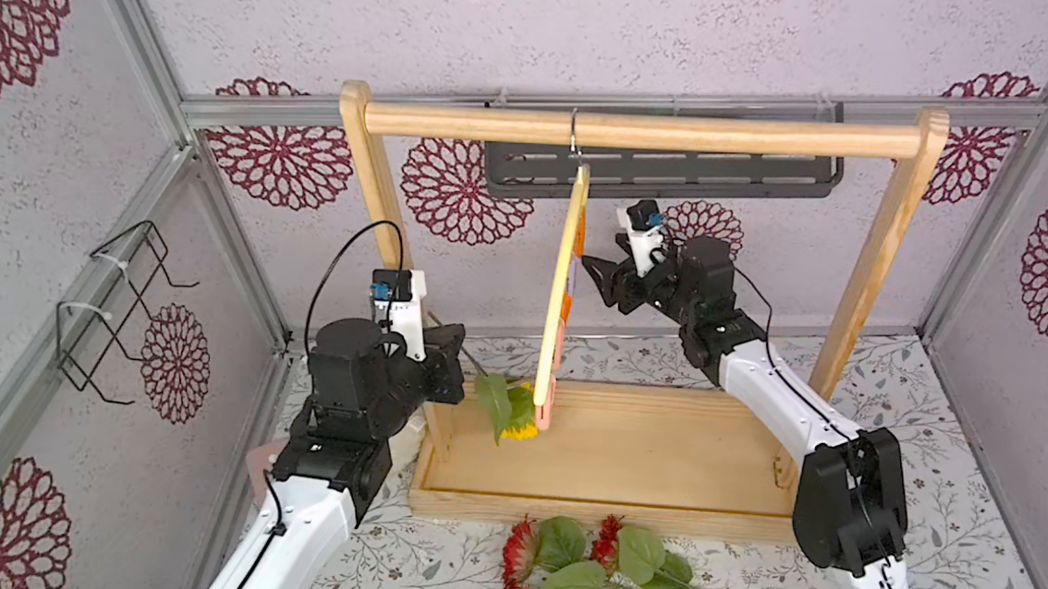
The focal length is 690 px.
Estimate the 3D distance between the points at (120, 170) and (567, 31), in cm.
58.6
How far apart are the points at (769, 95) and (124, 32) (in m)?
0.828
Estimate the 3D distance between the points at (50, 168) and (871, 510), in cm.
92.4
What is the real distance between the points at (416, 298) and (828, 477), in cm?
43.3
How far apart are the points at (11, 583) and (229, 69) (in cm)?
67.1
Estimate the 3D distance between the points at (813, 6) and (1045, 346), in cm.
57.8
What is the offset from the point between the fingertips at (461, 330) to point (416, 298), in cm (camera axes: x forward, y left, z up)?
-10.6, 2.8, 2.1
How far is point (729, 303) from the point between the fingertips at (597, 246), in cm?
22.8
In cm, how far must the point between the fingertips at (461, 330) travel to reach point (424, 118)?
24.2
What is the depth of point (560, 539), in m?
0.935
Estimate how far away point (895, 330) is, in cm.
126.7
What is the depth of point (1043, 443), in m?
1.002
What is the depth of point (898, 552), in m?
0.672
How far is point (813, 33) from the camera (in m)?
0.888
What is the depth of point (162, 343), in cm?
93.9
